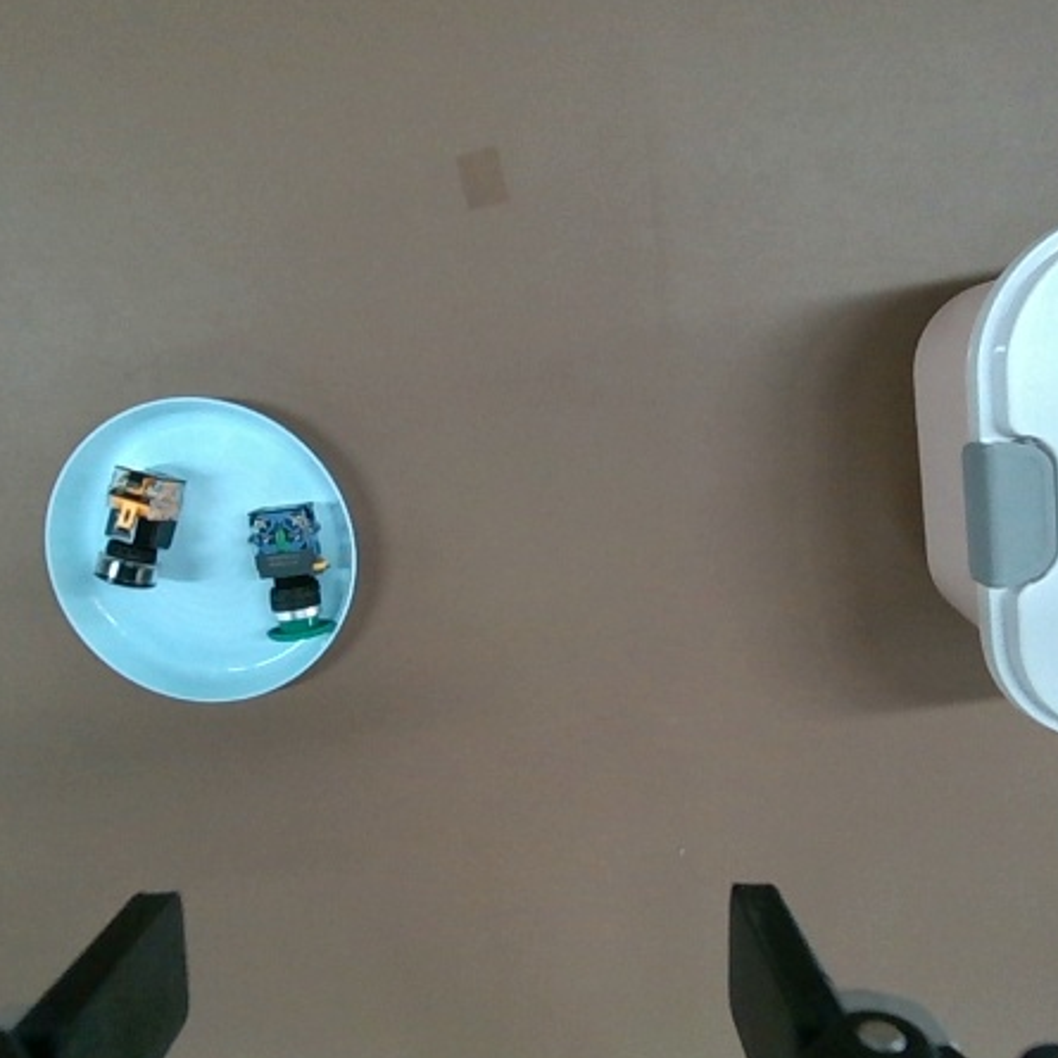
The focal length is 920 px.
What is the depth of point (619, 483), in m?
0.544
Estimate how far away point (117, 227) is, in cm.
51.5
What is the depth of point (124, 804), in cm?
59.6
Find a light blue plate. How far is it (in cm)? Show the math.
Position in the image: (189, 640)
Edge pixels: (200, 398), (200, 700)
Apparent size = 700 - 398 = 302 px
True size ~ 18.3 cm
Distance from the camera = focal length * true size / apparent size = 920 * 18.3 / 302 = 55.7 cm
